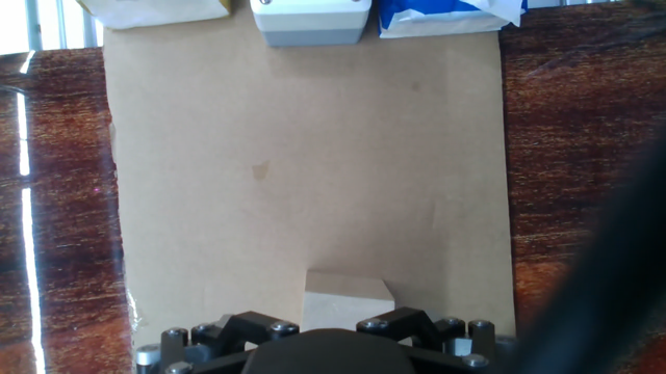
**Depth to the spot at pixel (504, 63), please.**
14.2 inches

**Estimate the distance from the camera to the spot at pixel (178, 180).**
13.7 inches

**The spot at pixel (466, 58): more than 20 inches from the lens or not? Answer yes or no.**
no

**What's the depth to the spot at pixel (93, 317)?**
13.8 inches

